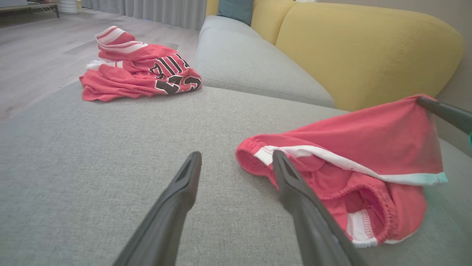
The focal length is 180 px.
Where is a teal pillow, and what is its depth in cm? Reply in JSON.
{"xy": [235, 9], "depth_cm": 227.4}
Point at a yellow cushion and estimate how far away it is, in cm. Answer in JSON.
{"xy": [381, 54], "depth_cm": 57.5}
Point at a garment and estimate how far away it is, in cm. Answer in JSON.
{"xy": [364, 154], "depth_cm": 23.7}
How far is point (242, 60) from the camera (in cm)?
70.8
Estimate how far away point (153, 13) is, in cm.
298.1
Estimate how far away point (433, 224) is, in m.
0.223
